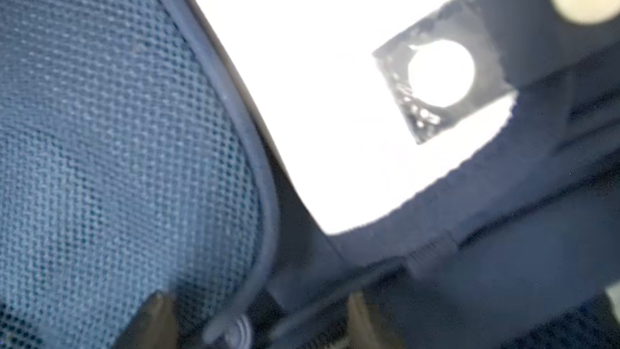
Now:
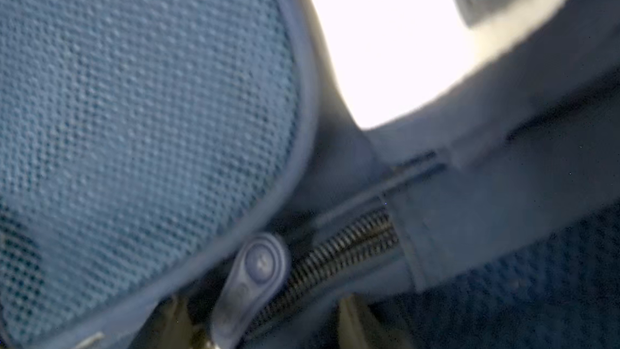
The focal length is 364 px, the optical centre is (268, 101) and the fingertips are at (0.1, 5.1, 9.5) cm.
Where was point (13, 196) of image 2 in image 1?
[16, 297]
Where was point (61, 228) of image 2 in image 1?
[60, 325]
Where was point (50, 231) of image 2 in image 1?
[50, 327]
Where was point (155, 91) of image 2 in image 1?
[139, 206]
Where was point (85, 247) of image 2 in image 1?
[81, 342]
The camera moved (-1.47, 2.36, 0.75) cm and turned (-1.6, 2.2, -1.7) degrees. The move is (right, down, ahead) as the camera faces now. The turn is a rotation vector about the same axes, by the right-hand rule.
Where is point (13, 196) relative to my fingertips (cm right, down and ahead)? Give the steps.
Match in image 1: (16, 297)
Lens distortion: small, but non-square pixels can throw off triangulation
Estimated depth ~ 8.9 cm
Right of the camera = (x - centre x) * depth / focal length = (13 - 268) * 8.9 / 364 = -6.2 cm
Down from the camera = (y - centre y) * depth / focal length = (196 - 101) * 8.9 / 364 = 2.3 cm
Offset = (right, down, depth) - fingertips = (-6.2, 2.3, 8.9) - (0.1, 5.1, 9.5) = (-6.3, -2.8, -0.6) cm
Would the fingertips close on that exact spot? no
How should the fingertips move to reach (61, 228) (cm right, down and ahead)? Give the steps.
Match in image 1: (60, 325)
Lens distortion: small, but non-square pixels can throw off triangulation
Estimated depth ~ 9.0 cm
Right of the camera ~ -5.1 cm
Down from the camera ~ 2.9 cm
Offset = (right, down, depth) - fingertips = (-5.1, 2.9, 9.0) - (0.1, 5.1, 9.5) = (-5.2, -2.2, -0.5) cm
Would the fingertips close on that exact spot? no
